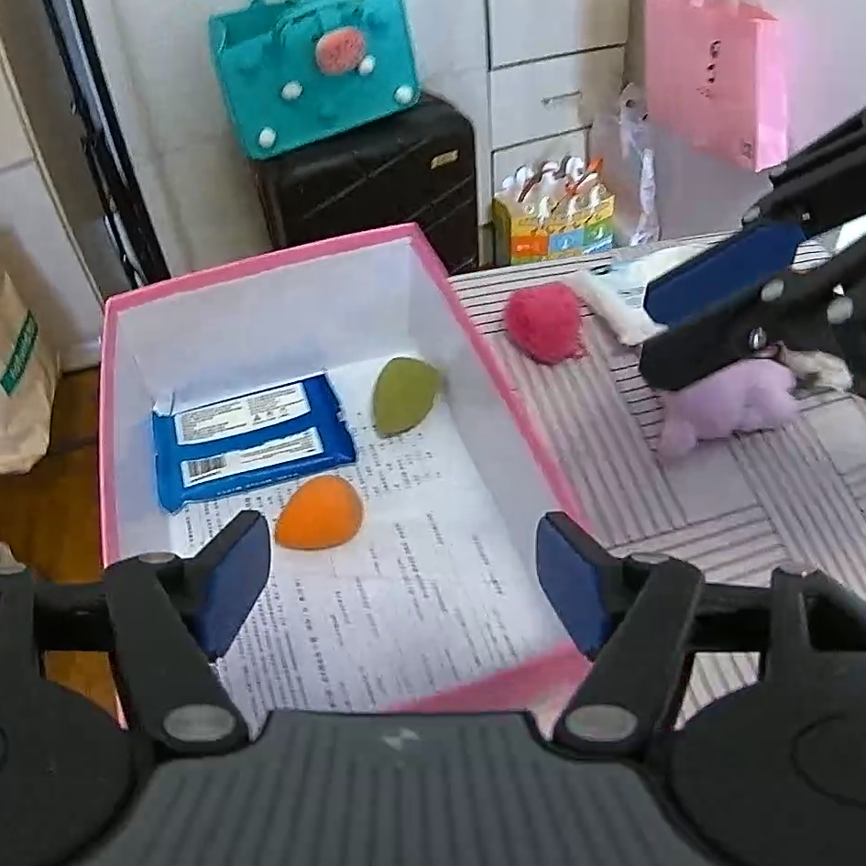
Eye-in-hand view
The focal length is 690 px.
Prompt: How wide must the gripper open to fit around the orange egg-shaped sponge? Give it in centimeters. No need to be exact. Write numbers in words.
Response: five centimetres

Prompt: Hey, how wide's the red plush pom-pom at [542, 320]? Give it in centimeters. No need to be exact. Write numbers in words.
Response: five centimetres

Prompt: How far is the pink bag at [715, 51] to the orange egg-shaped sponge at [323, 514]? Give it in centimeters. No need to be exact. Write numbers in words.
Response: one hundred two centimetres

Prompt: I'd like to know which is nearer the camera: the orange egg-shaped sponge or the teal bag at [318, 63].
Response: the orange egg-shaped sponge

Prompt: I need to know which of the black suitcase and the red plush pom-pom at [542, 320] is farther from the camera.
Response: the black suitcase

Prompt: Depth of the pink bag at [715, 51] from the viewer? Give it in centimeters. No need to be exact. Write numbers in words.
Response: ninety-six centimetres

